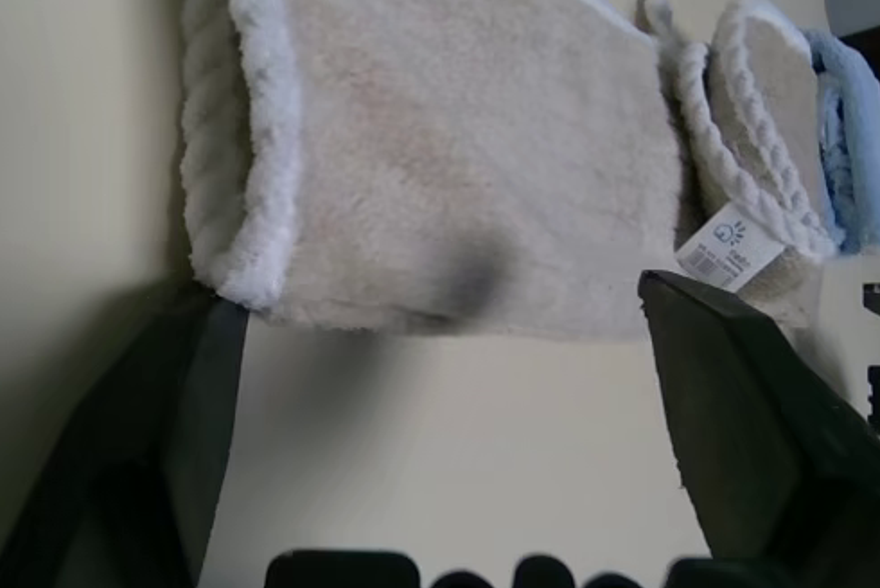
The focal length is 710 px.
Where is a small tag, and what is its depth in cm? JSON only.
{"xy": [733, 249], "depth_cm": 27.1}
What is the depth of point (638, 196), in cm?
25.5
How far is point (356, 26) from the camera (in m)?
0.149
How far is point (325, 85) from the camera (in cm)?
13.9
